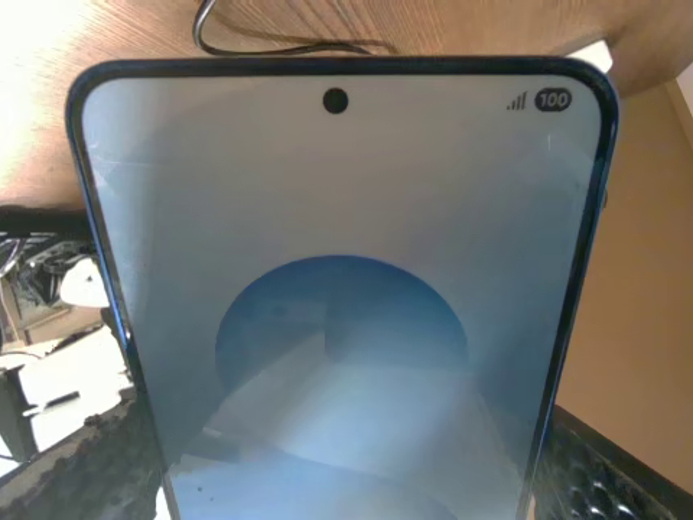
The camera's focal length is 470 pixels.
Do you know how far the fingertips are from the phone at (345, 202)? The fingertips are 5.0 cm from the phone at (345, 202).
